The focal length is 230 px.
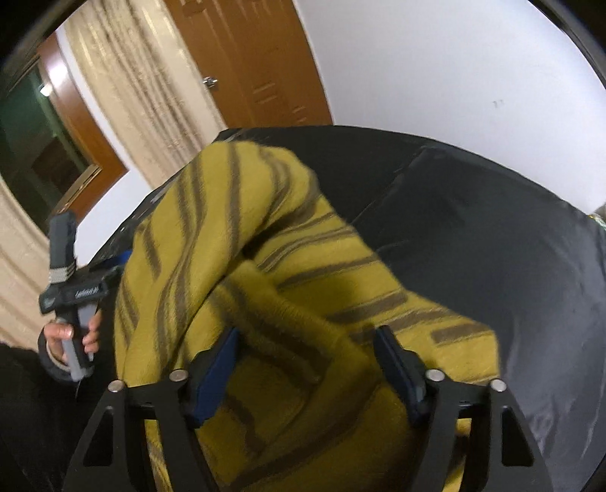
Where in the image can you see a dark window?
(34, 133)

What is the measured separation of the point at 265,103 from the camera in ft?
4.281

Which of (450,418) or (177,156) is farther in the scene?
(177,156)

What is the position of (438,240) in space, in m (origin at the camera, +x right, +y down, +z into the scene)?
(0.114, -0.023, 0.183)

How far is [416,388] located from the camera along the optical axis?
0.072 m

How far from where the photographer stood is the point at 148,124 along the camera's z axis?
30.14 inches

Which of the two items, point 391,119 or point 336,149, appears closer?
point 336,149

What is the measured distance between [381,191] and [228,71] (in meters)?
1.450

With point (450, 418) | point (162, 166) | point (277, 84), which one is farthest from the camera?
point (277, 84)

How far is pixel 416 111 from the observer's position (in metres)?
1.204

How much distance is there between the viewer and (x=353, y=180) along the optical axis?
0.261 meters

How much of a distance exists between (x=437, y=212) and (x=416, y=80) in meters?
1.478

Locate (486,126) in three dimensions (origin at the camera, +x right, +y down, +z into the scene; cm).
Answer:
(104.5, -82.2, 89.7)

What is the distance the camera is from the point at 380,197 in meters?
0.232

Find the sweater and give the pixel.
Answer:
(265, 265)

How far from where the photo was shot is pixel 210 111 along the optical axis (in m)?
0.937

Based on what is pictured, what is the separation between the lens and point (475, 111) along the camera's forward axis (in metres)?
0.882

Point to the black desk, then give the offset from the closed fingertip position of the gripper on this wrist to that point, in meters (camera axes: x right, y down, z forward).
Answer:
(492, 257), offset (0.158, -0.044, 0.028)

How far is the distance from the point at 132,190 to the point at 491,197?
132.5 centimetres

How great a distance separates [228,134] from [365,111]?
142.7cm
